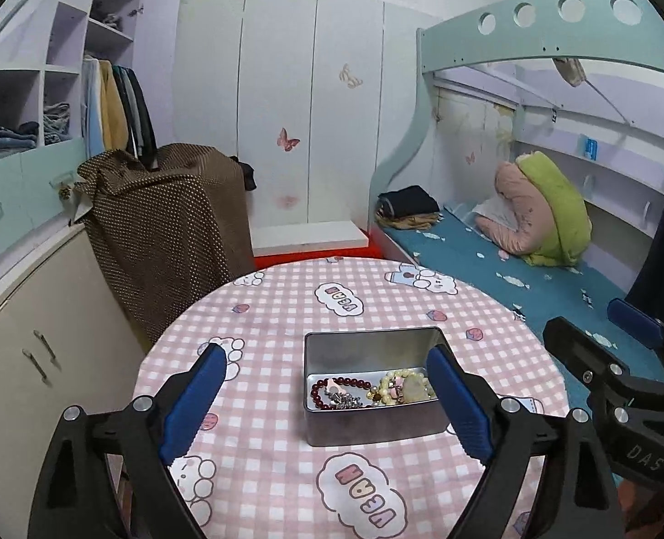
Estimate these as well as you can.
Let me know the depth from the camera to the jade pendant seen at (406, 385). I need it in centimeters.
Its depth is about 27.3 centimeters.
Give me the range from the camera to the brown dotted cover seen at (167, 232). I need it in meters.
I'd estimate 0.738 meters.
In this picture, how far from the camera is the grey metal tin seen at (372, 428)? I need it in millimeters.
210 millimeters or so.
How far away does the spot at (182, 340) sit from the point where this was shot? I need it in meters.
That's 0.341 meters.
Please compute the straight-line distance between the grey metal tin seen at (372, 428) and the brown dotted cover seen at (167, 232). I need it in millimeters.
Looks like 789 millimeters.
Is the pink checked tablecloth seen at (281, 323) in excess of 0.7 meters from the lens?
no
